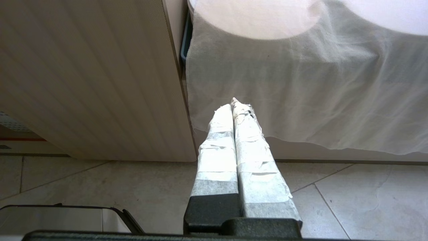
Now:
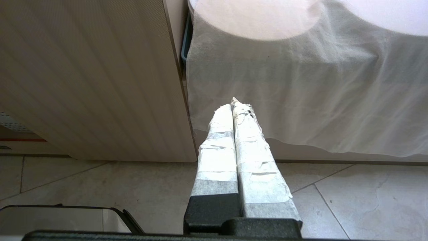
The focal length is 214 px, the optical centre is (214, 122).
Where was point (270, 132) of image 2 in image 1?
[270, 131]
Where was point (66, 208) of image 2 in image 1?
[65, 208]
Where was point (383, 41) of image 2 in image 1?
[383, 40]
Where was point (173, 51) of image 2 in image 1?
[172, 50]
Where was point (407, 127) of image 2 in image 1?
[408, 127]
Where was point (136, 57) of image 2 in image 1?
[135, 56]
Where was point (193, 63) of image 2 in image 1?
[193, 62]
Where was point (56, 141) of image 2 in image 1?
[55, 141]
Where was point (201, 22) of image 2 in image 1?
[201, 21]
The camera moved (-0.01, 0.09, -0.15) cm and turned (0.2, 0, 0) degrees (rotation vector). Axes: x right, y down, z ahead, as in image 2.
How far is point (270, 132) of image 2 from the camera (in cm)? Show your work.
Match in image 1: (270, 131)
Lens distortion: small
Corrected for the turn = (270, 131) rotated by (-0.2, 0, 0) degrees = (270, 132)
Parallax in x = 270 - 270 = 0 px, too small to triangulate
Depth ≈ 51.4 cm
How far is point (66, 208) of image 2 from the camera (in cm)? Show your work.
Match in image 1: (65, 208)
Lens distortion: small
Corrected for the turn = (65, 208) rotated by (-0.2, 0, 0) degrees = (65, 209)
Parallax in x = 65 - 66 = -1 px, too small to triangulate
Depth ≈ 43.3 cm
